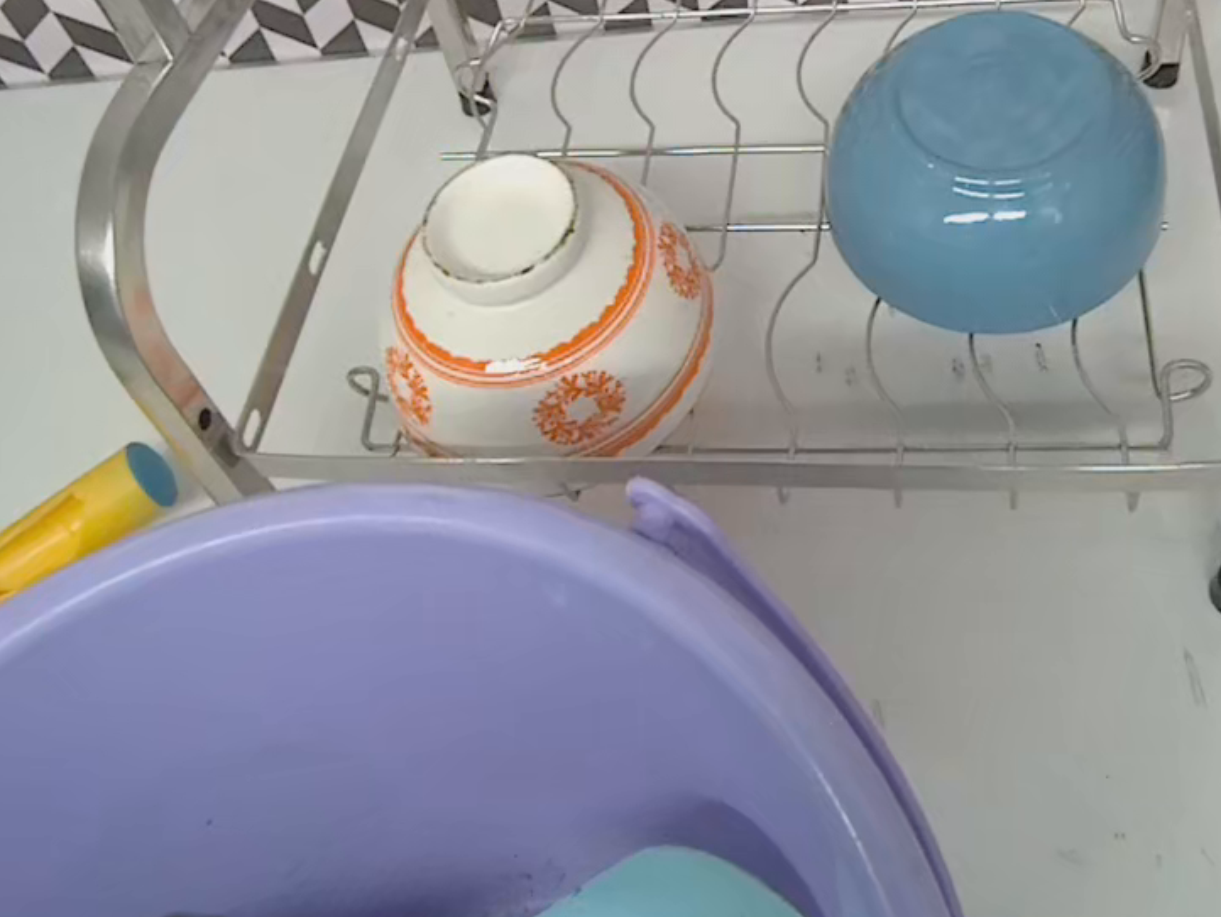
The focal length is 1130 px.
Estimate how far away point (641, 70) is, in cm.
53.6
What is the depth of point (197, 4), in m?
0.324
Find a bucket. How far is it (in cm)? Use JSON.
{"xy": [352, 713], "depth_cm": 22.9}
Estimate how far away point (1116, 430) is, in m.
0.394
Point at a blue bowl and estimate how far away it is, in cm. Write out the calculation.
Pixel: (995, 142)
Endpoints: (826, 172), (1164, 172)
Size in pixels = 1164 - 826 = 338 px
Actual size ≈ 10.3 cm
Depth = focal length × actual size / size in pixels = 1130 × 10.3 / 338 = 34.4 cm
